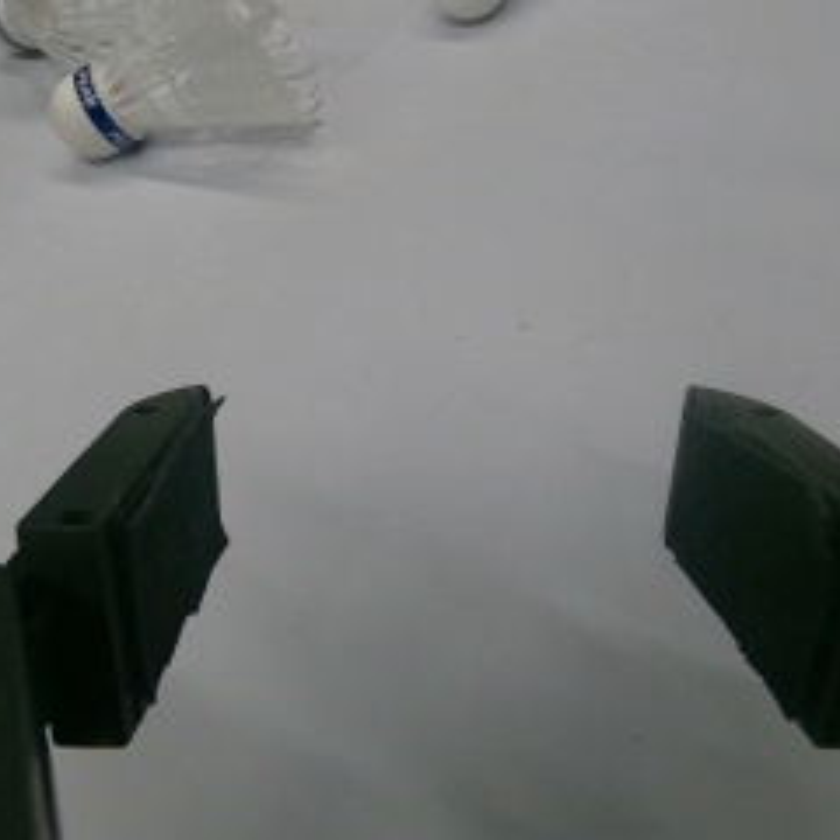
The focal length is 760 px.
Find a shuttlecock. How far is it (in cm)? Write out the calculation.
Pixel: (201, 75)
Endpoints: (57, 87), (303, 55)
Size in pixels = √((303 − 57)² + (87 − 55)²) = 248 px
Real size ≈ 7.6 cm
Distance from the camera = focal length × real size / size in pixels = 760 × 7.6 / 248 = 23.3 cm
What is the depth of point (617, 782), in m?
0.10
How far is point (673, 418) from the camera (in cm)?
14.3
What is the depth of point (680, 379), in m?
0.15
